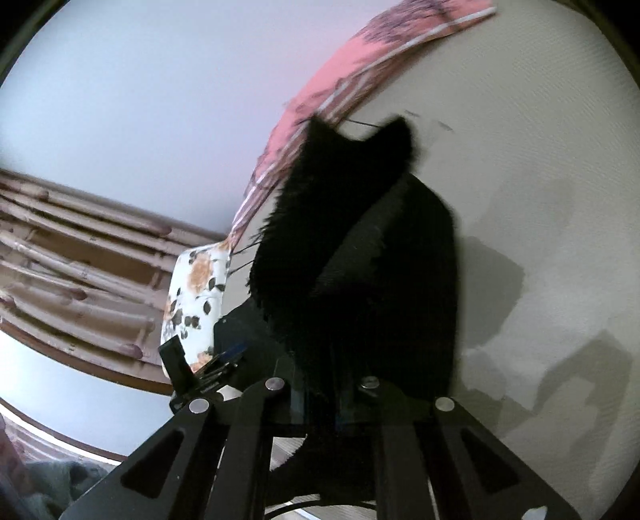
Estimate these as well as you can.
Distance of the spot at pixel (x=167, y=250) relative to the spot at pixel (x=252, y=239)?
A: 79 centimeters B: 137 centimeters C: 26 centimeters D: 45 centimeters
A

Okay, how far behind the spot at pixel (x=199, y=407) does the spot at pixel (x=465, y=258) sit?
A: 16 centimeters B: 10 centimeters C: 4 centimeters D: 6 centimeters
B

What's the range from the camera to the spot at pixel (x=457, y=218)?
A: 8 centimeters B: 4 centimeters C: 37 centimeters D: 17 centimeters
D

